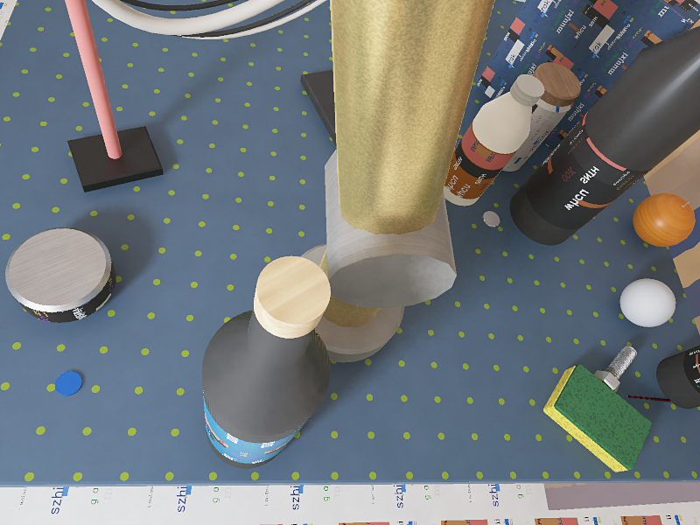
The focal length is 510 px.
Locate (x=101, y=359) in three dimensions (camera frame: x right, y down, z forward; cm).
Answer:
(-22.4, 8.7, 46.2)

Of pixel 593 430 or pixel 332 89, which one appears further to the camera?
pixel 332 89

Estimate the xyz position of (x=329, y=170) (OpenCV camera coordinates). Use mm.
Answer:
(-16, -71, 397)

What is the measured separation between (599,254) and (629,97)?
0.805 ft

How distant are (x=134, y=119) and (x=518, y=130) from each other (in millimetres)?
427

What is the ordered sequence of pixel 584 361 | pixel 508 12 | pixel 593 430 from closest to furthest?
pixel 593 430
pixel 584 361
pixel 508 12

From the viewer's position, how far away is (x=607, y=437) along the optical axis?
514 millimetres

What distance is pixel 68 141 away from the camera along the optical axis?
53.9 cm

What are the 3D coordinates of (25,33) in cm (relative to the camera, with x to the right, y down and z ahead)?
(-38.4, -27.1, 60.7)

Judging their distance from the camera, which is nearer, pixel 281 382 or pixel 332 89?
pixel 281 382

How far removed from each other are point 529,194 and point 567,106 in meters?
0.107

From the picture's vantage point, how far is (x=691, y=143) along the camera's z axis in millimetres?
924

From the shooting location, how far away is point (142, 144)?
55.7 centimetres

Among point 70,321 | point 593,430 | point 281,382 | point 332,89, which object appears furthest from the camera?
point 332,89

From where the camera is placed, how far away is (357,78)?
231 millimetres

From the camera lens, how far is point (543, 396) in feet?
1.796

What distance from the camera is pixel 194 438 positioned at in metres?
0.450

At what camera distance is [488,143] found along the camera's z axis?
0.546m

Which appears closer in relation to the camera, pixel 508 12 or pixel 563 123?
pixel 563 123

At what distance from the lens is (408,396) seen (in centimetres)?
51.3

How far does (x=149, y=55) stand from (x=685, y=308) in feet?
2.445

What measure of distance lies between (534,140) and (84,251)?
20.18 inches

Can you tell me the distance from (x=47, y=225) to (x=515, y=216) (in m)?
0.526
